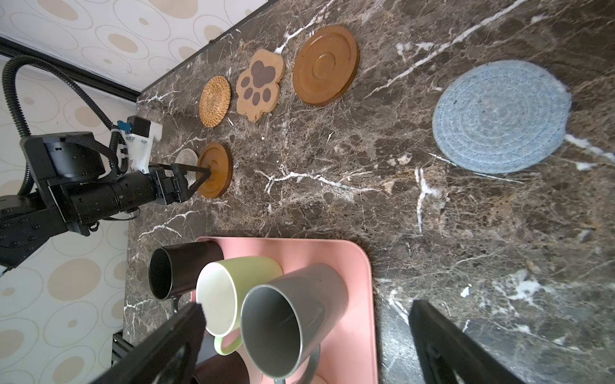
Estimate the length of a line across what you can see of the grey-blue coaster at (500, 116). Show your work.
Physical size: about 10.8 cm
Edges: (501, 60), (501, 173)
Size in the image = 173 - 60 = 113 px
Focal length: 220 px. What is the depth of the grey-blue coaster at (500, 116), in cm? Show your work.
Depth = focal length * physical size / size in the image = 220 * 10.8 / 113 = 21.0 cm
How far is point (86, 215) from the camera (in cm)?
30.9
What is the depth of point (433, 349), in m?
0.078
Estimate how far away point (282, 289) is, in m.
0.206
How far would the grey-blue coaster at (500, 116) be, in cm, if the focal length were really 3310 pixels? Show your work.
Depth = focal length * physical size / size in the image = 3310 * 10.8 / 113 = 316.4 cm
